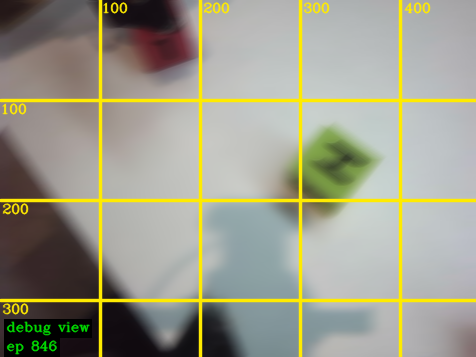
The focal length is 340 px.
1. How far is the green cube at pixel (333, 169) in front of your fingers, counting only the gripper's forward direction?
I'd say 176 millimetres.
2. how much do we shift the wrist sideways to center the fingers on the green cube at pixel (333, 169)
Should be 79 millimetres to the right.
